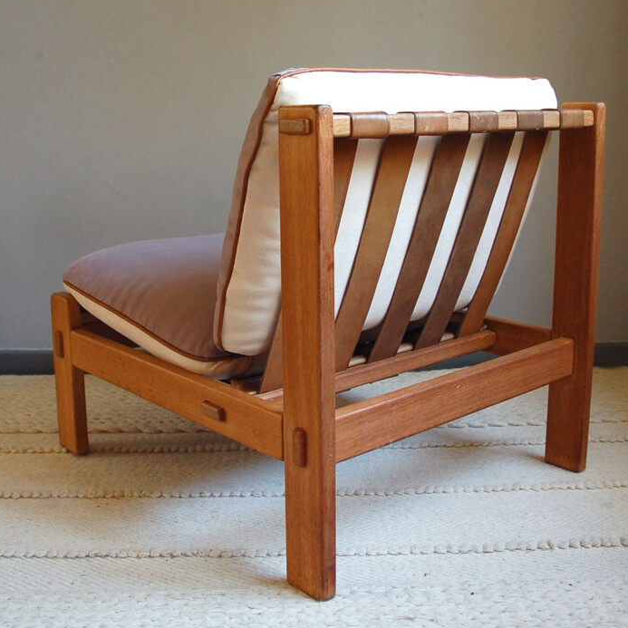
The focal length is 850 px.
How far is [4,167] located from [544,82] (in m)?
1.31

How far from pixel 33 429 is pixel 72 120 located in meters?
0.74

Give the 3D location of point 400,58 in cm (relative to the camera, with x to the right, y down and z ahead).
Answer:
(20, -61, 202)

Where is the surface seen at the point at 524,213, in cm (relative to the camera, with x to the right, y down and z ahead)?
(36, -17, 146)

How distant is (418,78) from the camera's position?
1.17 meters

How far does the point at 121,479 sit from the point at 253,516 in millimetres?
286

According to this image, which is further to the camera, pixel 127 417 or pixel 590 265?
pixel 127 417

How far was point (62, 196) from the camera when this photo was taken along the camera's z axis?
2065mm

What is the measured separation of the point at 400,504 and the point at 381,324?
32cm

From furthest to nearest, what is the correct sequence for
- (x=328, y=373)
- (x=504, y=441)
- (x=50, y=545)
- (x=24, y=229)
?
(x=24, y=229)
(x=504, y=441)
(x=50, y=545)
(x=328, y=373)

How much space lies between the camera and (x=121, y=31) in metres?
1.98

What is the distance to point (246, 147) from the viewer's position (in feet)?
3.59

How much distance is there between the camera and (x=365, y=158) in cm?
112

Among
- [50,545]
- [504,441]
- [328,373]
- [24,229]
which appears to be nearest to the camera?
[328,373]

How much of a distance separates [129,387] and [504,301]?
3.63ft

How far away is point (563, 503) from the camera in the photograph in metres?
1.42

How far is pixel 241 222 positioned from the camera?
1128 millimetres

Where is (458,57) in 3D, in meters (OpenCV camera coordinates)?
(0.35, -0.61, 2.02)

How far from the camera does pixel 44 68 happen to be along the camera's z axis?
2.00 meters

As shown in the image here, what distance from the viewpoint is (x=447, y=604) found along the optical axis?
1121 mm

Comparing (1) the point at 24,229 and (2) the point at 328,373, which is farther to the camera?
(1) the point at 24,229

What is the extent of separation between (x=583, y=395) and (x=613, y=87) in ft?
2.95
